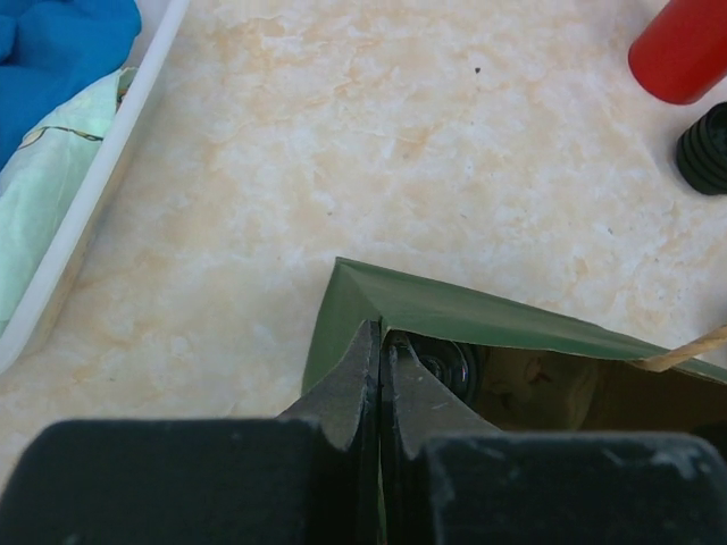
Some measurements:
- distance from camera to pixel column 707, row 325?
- That's 47.3cm.
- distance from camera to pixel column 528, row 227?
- That's 48.2cm.
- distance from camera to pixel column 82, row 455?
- That's 3.3cm.
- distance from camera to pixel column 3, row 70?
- That's 38.2cm.
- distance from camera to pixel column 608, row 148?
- That's 53.0cm.
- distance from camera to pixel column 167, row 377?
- That's 39.1cm.
